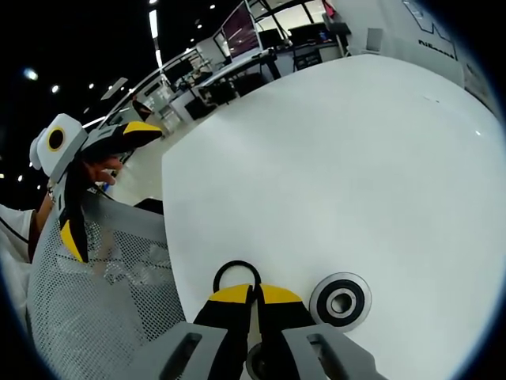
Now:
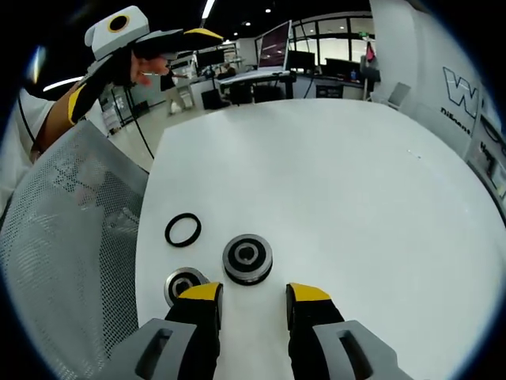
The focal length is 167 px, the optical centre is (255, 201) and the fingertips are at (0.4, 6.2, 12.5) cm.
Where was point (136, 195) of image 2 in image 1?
[158, 242]
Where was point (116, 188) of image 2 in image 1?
[131, 246]
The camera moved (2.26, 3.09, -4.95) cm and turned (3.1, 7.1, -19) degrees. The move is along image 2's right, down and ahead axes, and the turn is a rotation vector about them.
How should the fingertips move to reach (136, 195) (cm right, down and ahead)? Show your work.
In image 1: (158, 242)
Lens distortion: too large to triangulate
Estimated depth ≈ 24.3 cm
Right of the camera ≈ -21.1 cm
Down from the camera ≈ -1.1 cm
Offset = (right, down, depth) - fingertips = (-21.1, -1.1, 24.3) - (0.4, 6.2, 12.5) = (-21.5, -7.3, 11.8) cm
Would the fingertips close on that exact spot? no
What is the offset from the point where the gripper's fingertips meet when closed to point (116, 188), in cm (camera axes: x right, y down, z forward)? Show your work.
In image 1: (131, 246)
Lens distortion: too large to triangulate
Estimated depth ≈ 20.6 cm
Right of the camera ≈ -22.9 cm
Down from the camera ≈ -2.3 cm
Offset = (right, down, depth) - fingertips = (-22.9, -2.3, 20.6) - (0.4, 6.2, 12.5) = (-23.3, -8.5, 8.1) cm
Would the fingertips close on that exact spot? no
